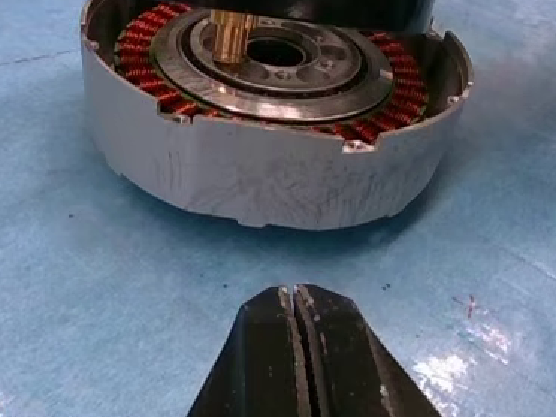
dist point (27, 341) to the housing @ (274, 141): 2.4 inches
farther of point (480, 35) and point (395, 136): point (480, 35)
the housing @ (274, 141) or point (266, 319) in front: point (266, 319)
